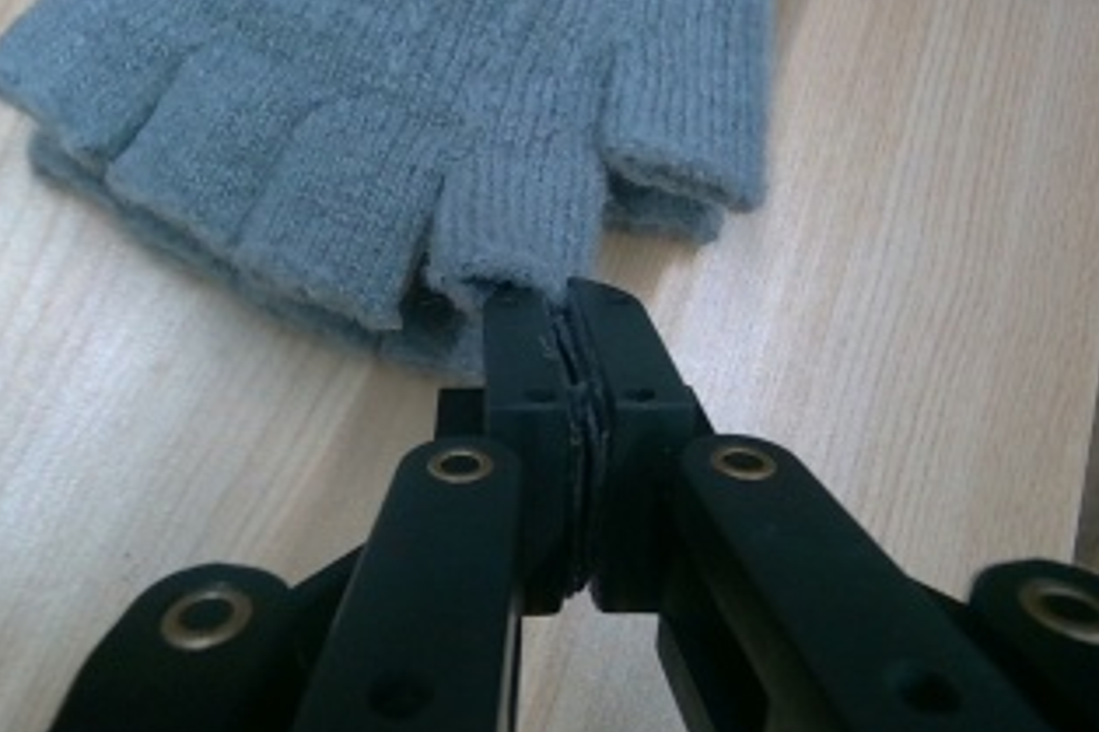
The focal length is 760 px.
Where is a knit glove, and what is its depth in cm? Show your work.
Position in the image: (365, 106)
Opposite edges: (47, 136), (761, 136)
Size in pixels = 761 - 47 = 714 px
Actual size ≈ 11.9 cm
Depth = focal length × actual size / size in pixels = 760 × 11.9 / 714 = 12.7 cm
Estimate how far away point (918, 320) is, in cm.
14.6
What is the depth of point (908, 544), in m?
0.13
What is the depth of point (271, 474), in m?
0.12
